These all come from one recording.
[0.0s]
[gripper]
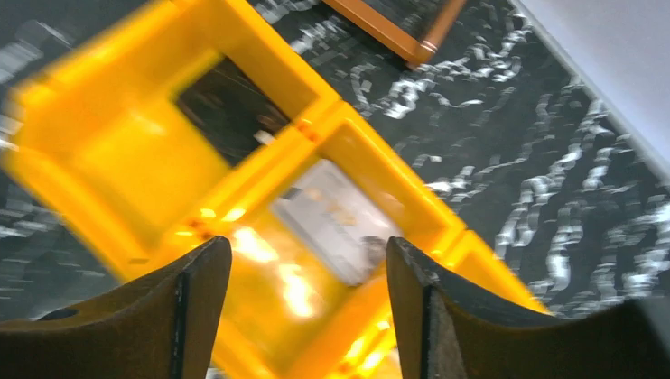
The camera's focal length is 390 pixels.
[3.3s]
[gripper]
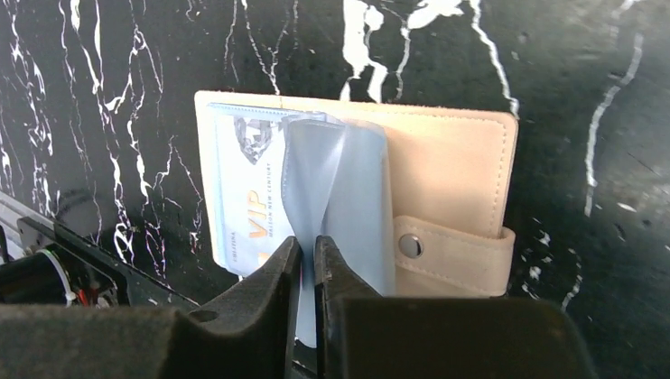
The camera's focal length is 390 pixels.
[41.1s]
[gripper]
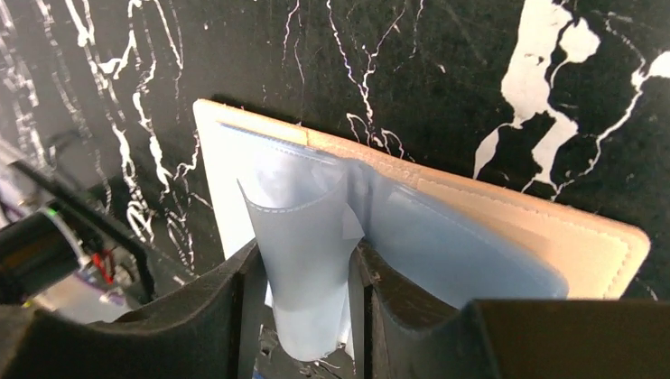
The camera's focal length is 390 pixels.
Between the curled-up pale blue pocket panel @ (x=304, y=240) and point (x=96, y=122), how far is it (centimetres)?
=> Approximately 18.2 cm
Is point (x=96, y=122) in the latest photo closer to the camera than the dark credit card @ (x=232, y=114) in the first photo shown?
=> Yes
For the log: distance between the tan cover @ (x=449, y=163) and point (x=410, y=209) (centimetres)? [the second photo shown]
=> Approximately 2.3 cm
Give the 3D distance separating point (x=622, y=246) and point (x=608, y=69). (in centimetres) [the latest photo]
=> Approximately 4.4 cm
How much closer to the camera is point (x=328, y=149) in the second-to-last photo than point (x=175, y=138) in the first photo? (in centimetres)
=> 15.0 cm
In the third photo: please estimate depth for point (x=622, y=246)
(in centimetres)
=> Approximately 9.8 cm
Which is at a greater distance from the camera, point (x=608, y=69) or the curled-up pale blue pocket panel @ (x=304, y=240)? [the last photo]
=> The curled-up pale blue pocket panel @ (x=304, y=240)
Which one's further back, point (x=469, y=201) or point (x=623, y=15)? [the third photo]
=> Point (x=469, y=201)
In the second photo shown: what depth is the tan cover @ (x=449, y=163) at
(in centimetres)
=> Approximately 14.4 cm
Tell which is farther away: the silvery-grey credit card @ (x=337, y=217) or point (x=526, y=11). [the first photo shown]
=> Point (x=526, y=11)
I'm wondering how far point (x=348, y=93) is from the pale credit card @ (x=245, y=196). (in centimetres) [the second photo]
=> Approximately 7.7 cm
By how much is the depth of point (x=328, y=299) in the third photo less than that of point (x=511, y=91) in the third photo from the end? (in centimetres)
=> 25.0 cm
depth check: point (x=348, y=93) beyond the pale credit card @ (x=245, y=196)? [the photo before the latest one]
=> No
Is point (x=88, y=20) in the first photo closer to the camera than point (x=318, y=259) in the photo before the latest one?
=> No
